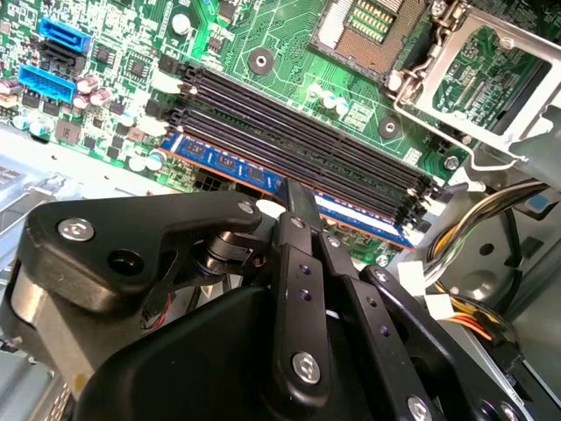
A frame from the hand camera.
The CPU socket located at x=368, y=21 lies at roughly 16.0 cm from the camera.
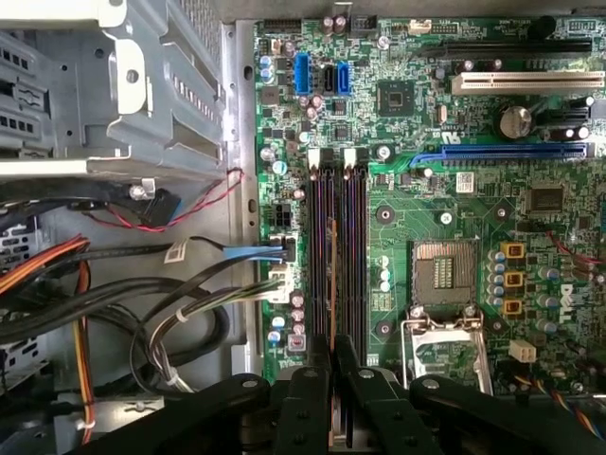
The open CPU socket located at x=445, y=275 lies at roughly 24.2 cm from the camera.
